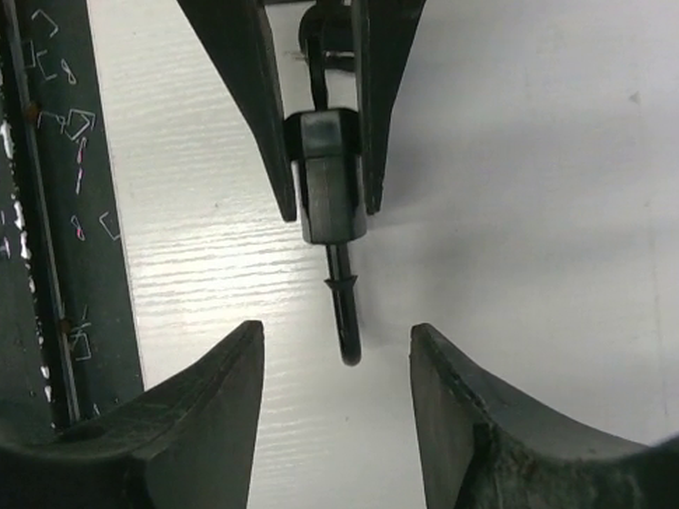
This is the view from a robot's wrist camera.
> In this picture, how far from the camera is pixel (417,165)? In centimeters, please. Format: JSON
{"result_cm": 24.7}
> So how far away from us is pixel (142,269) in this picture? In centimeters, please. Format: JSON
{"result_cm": 25.4}
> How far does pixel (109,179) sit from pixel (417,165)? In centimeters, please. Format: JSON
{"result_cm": 14.9}
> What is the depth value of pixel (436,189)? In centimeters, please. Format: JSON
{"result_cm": 24.7}
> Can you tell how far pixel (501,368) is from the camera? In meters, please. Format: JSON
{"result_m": 0.249}
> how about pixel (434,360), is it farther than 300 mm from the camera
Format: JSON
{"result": false}
